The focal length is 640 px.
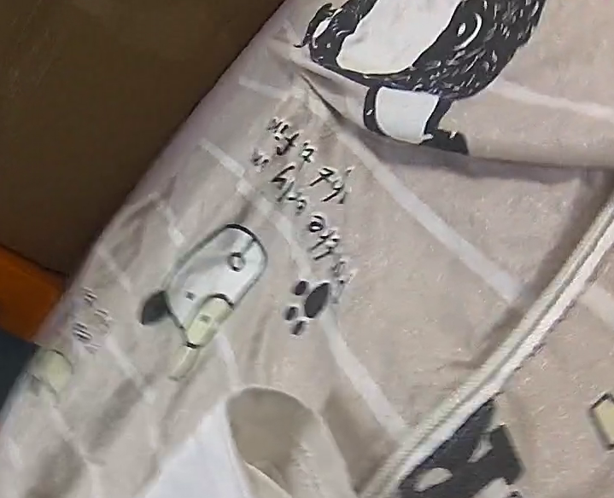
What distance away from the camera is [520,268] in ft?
0.512

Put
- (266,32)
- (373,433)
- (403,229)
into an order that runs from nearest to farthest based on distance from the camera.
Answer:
(373,433) → (403,229) → (266,32)

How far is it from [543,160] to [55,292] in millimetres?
403

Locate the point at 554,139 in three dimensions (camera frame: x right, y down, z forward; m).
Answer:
(0.066, -0.031, 0.159)

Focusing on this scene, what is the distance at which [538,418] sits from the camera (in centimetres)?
13.1

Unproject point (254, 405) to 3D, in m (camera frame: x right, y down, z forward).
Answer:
(-0.014, 0.043, 0.171)

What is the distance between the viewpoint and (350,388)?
0.580ft

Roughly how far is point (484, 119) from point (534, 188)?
3.2 centimetres

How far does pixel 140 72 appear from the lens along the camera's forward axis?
0.421 m

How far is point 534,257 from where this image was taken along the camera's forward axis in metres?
0.154

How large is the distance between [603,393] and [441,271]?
0.208 ft

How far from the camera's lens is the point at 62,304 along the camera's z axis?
0.443 metres

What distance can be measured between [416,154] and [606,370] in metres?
0.104

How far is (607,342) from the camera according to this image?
0.127 meters

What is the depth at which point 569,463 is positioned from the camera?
11.9cm

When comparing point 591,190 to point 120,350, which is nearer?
point 591,190

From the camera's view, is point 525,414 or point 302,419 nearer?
point 525,414

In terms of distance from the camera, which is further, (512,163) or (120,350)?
(120,350)

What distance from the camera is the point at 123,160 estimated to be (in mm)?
448

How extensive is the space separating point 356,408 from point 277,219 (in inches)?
3.84

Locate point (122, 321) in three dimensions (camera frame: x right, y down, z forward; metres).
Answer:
(-0.087, 0.034, 0.291)

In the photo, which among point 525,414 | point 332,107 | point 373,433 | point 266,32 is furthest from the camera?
point 266,32

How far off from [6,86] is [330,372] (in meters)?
0.332
